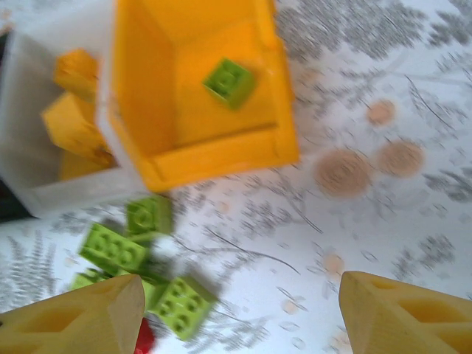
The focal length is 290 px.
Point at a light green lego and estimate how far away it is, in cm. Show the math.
Location: (110, 251)
Edge pixels: (105, 270), (122, 236)
Apparent size = √((122 − 105)² + (270 − 236)²) = 38 px
Real size ≈ 3.1 cm
Distance from the camera = focal length × real size / apparent size = 290 × 3.1 / 38 = 23.7 cm
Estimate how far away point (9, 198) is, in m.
0.251
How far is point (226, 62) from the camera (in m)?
0.246
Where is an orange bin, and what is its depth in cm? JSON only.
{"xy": [181, 136], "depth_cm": 26.4}
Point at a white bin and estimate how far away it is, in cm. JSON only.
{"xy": [30, 158], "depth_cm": 25.3}
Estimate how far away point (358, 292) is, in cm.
8.0
